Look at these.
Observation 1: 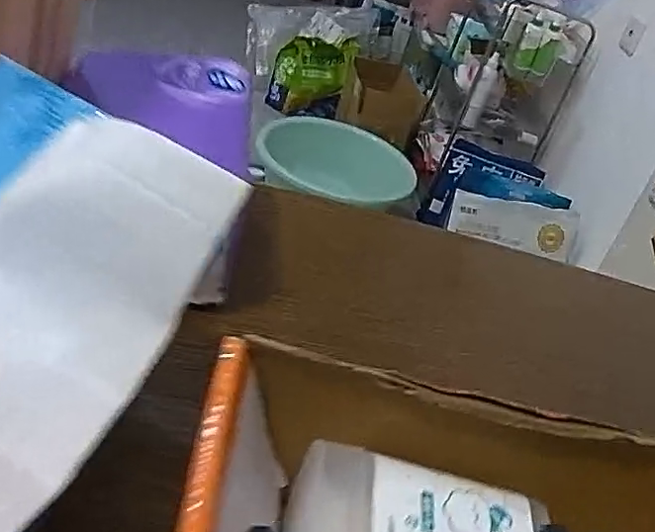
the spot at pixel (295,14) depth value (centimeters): 249.8
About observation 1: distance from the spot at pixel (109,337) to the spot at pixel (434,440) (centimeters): 11.2
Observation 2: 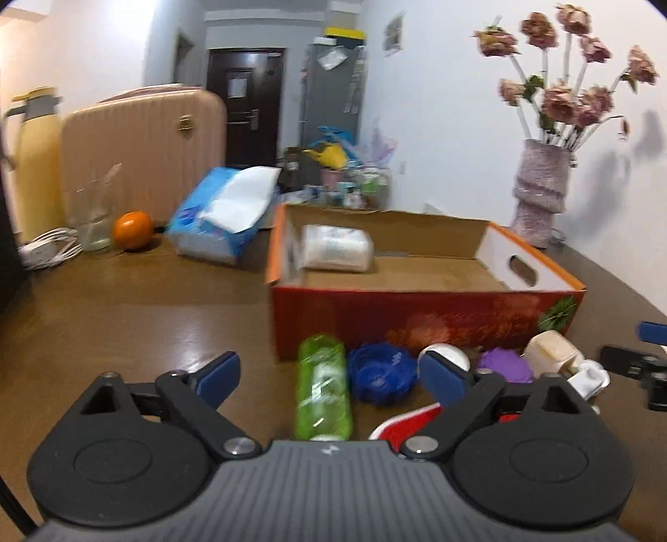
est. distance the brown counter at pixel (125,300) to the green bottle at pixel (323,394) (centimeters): 25.2
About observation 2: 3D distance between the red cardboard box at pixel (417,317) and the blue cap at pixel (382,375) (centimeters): 5.6
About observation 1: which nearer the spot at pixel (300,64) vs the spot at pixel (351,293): spot at pixel (351,293)
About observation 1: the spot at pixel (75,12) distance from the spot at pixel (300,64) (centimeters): 206.5
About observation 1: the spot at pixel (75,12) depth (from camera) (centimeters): 34.4
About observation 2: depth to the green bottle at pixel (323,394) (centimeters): 18.3
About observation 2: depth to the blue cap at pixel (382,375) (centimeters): 21.6
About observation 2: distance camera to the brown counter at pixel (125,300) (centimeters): 29.0
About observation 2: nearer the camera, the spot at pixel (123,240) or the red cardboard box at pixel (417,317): red cardboard box at pixel (417,317)
